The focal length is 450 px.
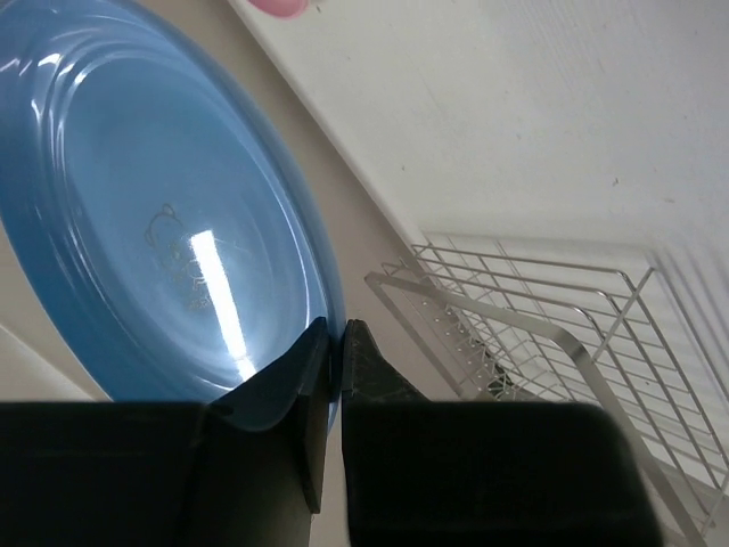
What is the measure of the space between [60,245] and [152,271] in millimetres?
46

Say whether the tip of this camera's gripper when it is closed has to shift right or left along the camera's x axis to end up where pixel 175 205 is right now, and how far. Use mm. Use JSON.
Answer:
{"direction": "left", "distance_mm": 59}

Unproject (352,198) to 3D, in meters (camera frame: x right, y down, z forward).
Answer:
(-0.006, -0.134, 0.763)

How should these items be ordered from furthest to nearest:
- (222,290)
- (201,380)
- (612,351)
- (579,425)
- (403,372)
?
1. (403,372)
2. (612,351)
3. (201,380)
4. (222,290)
5. (579,425)

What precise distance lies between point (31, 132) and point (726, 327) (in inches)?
17.65

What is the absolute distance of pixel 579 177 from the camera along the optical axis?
0.35m

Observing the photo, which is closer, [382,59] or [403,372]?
[382,59]

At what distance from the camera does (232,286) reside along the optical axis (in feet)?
0.54

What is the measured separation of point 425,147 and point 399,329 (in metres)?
0.42

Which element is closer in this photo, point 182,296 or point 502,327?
point 182,296

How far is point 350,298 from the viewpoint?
2.617ft

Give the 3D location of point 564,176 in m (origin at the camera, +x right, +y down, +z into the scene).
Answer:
(0.168, -0.082, 0.359)

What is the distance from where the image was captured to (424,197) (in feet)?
1.93

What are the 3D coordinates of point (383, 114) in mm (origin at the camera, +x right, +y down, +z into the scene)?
(32, -188, 515)

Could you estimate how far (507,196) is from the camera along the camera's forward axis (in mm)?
441

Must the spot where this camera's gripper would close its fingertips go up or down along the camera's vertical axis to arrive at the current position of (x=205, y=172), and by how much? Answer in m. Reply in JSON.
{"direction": "up", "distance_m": 0.050}

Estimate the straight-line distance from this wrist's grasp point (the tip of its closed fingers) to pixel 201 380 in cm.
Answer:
8.5

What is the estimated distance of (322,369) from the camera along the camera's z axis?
0.362ft

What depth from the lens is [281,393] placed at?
3.26 inches

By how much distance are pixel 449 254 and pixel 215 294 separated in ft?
1.71

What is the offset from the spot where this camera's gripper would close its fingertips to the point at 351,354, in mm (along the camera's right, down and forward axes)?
(4, 2, -43)

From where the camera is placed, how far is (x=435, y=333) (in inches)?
34.35

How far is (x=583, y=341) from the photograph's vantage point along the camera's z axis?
52.3 centimetres

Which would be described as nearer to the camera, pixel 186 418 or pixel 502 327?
pixel 186 418

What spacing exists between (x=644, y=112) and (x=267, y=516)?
0.31m

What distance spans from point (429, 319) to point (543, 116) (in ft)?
1.86

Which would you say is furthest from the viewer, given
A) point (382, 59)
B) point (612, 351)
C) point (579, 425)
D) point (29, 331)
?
point (29, 331)
